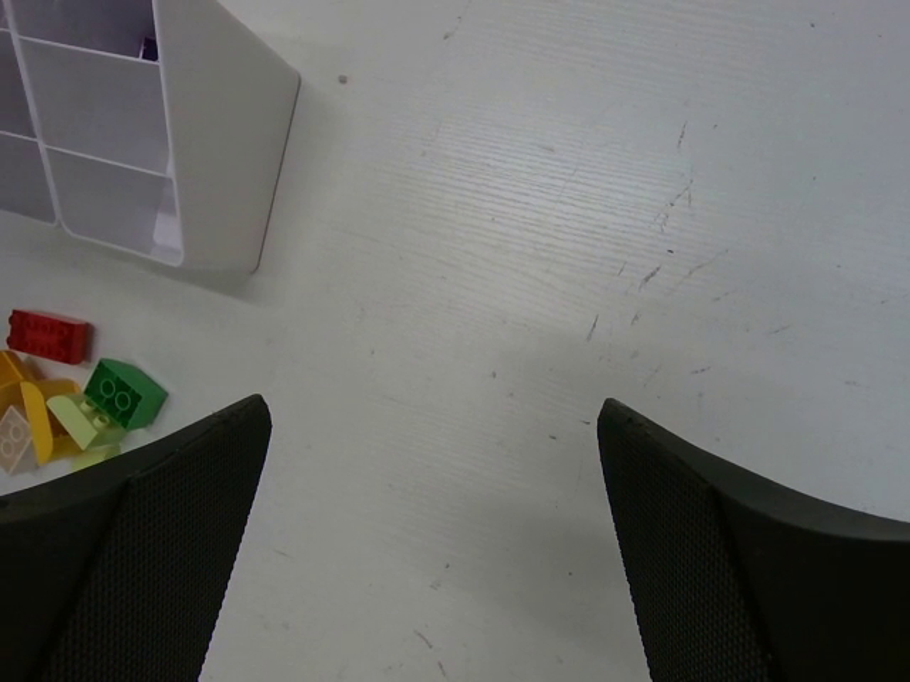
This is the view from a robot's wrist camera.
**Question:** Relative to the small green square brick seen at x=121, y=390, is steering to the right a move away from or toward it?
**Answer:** away from

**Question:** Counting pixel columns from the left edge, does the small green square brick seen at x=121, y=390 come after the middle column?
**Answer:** no

